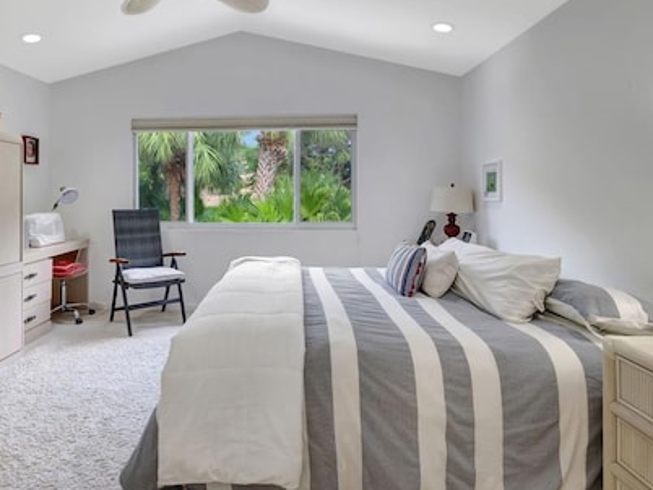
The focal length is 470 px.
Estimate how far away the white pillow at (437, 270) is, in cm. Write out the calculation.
Edges: (440, 245), (439, 298)
True size ≈ 28.0 cm
Apparent size = sqrt((440 - 439)^2 + (298 - 245)^2) = 53 px
Distance = focal length * true size / apparent size = 470 * 28.0 / 53 = 248.3 cm
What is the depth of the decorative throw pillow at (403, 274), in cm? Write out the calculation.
Edges: (405, 244), (405, 297)
True size ≈ 28.3 cm
Apparent size = 297 - 244 = 53 px
Distance = focal length * true size / apparent size = 470 * 28.3 / 53 = 251.0 cm
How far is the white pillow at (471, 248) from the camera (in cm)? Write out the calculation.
Edges: (444, 241), (497, 252)
True size ≈ 31.9 cm
Apparent size = sqrt((497 - 444)^2 + (252 - 241)^2) = 54 px
Distance = focal length * true size / apparent size = 470 * 31.9 / 54 = 277.6 cm
